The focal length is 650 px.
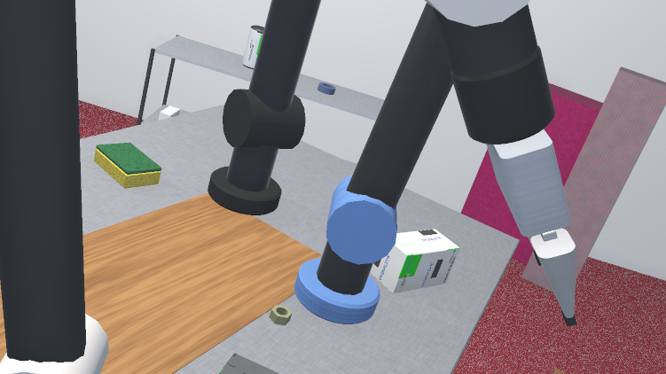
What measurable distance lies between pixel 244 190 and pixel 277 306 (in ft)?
1.005

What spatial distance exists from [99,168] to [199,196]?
0.597ft

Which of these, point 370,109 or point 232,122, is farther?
point 370,109

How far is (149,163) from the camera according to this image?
1.142 m

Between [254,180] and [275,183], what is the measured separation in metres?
0.075

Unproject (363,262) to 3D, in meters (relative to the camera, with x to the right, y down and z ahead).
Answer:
(0.042, 0.105, 0.897)

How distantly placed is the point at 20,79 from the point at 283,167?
99.9 cm

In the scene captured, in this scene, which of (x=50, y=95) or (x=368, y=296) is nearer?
(x=50, y=95)

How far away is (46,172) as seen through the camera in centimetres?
42.5

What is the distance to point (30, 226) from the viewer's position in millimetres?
436

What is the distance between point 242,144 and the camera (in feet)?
3.589

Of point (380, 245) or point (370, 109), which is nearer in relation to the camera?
point (380, 245)

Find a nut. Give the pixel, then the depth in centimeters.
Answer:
(280,315), 88.6 centimeters

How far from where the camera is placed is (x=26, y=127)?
16.06 inches

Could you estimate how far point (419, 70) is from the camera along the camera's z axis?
810 millimetres

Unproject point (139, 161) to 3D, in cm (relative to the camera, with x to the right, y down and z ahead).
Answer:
(-34.0, -4.4, 113.7)

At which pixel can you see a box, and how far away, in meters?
(416,261), 1.046 meters

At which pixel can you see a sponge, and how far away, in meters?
[127,165], 1.111 meters

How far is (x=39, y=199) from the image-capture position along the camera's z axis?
43.1 centimetres

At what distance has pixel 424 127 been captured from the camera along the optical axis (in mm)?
841
